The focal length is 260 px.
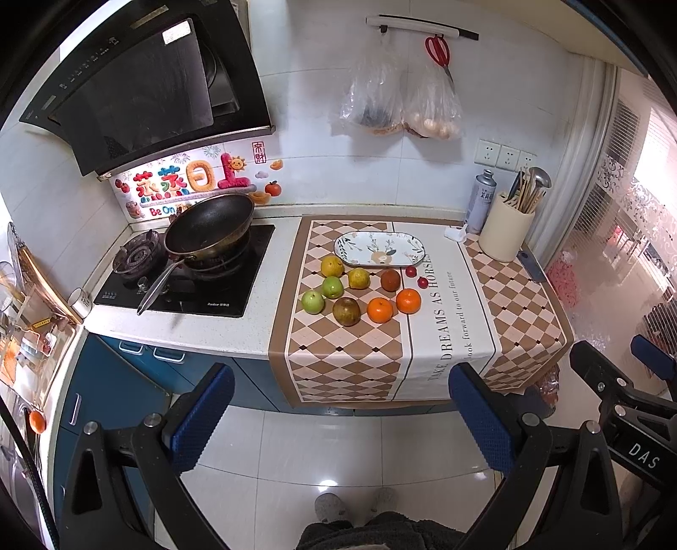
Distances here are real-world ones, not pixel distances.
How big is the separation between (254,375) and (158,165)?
87.4cm

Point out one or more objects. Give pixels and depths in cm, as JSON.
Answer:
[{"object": "checked desk cloth", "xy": [350, 360], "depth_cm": 57.4}, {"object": "oval patterned plate", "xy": [379, 249], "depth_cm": 80.1}]

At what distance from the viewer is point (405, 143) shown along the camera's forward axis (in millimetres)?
727

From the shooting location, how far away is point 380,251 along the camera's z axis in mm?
795

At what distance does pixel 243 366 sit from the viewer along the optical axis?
66.0 centimetres

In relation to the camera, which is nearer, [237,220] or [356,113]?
[356,113]

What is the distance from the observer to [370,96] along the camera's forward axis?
1.725 ft

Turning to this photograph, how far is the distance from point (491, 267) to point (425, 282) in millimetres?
274

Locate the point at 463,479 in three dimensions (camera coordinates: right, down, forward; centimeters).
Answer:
(60.6, 94.7, 91.0)

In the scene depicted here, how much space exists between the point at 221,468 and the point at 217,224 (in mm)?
1146

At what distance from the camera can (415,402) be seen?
0.775 metres

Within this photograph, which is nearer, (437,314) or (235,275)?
(437,314)

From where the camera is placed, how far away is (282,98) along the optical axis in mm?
618

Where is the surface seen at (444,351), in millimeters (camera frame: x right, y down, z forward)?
(245, 152, 569)

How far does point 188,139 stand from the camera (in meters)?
0.617

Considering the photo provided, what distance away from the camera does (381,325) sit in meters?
0.625

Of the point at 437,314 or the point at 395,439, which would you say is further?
the point at 395,439

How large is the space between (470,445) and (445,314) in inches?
36.20
